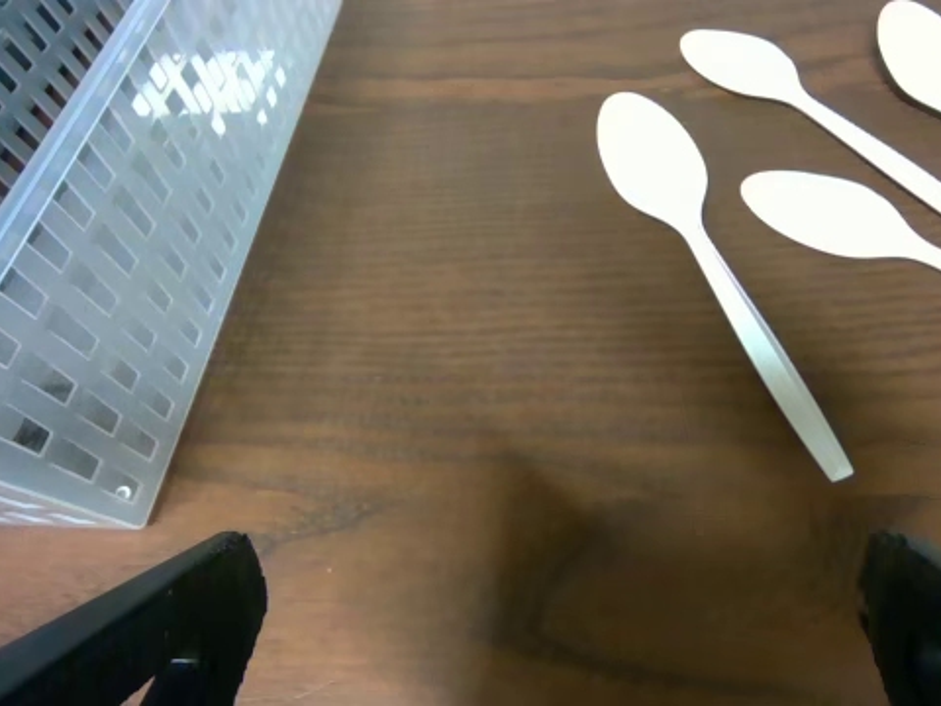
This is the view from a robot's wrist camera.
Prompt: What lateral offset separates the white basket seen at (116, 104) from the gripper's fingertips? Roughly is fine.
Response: 12 centimeters to the left

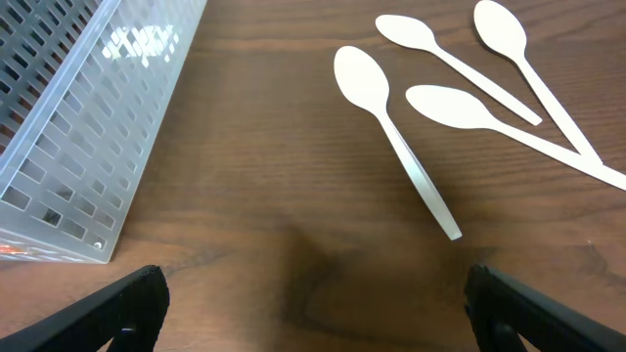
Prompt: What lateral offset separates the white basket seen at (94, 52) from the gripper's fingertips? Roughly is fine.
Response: 12 centimeters to the left

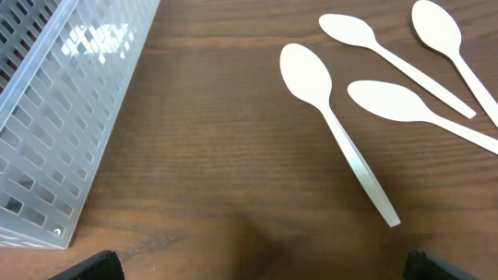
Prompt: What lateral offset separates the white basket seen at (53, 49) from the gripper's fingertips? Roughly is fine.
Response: 12 centimeters to the left

